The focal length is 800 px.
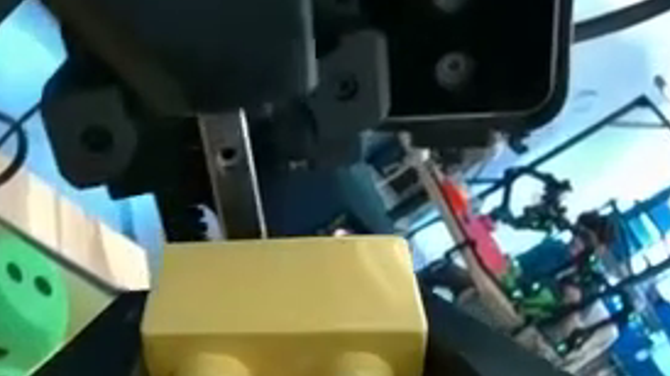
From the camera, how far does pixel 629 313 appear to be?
4.030 meters

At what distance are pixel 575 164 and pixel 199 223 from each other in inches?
138.74

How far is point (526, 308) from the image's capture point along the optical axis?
11.126ft

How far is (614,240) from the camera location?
3.731 metres

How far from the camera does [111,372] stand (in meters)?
0.077

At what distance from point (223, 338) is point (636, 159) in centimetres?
377.4

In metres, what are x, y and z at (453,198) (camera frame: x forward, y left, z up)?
(3.197, -0.445, -0.044)

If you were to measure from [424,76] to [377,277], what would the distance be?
0.104m

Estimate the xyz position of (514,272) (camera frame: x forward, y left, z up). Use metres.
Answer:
(3.462, -0.732, -0.353)

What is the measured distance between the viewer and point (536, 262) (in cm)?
350.8

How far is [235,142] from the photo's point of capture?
0.163m

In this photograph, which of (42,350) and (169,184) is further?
(42,350)

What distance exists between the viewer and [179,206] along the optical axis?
0.176m

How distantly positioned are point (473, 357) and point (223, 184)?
0.092 meters

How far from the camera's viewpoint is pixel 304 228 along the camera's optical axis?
0.601ft

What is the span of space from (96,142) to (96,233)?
69.7 centimetres

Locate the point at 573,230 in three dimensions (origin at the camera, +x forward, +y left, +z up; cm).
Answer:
(354.0, -98.6, -18.2)

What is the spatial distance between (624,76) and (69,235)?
3.204 metres

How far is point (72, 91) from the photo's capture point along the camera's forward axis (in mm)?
164
